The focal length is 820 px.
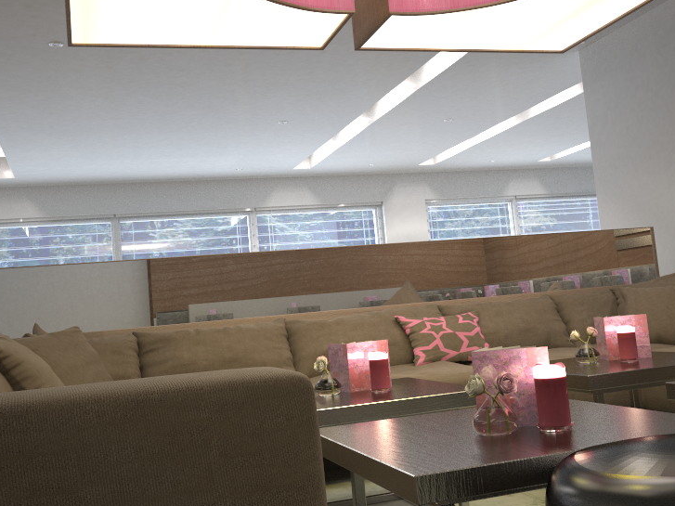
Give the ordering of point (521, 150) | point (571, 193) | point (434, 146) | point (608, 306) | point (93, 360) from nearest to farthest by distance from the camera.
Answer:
point (93, 360), point (608, 306), point (434, 146), point (521, 150), point (571, 193)

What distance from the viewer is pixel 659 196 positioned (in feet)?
18.0

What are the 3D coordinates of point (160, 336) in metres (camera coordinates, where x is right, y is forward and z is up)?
(-0.78, 3.66, -0.37)

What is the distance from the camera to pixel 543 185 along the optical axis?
473 inches

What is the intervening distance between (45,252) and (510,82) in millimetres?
6100

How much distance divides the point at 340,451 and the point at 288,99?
18.2ft

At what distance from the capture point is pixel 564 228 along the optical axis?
1223cm

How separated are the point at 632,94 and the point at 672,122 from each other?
0.46 meters

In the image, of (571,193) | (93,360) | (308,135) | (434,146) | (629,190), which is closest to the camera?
(93,360)

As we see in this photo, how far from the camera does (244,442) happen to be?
0.82m

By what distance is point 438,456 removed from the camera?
57.3 inches

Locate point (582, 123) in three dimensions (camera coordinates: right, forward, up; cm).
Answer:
(271, 898, 144)

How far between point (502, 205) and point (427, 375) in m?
8.74

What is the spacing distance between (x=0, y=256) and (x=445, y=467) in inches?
377

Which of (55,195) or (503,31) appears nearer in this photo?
(503,31)

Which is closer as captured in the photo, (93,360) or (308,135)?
(93,360)

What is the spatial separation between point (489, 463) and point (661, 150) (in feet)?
15.2

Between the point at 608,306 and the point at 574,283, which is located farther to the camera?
the point at 574,283

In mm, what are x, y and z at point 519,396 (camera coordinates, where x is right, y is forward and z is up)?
(375, 1703, -296)

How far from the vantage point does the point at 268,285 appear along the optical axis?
4092mm

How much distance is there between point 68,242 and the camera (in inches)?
401

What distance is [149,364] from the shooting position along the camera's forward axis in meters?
3.60

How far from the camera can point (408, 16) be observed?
3475 millimetres
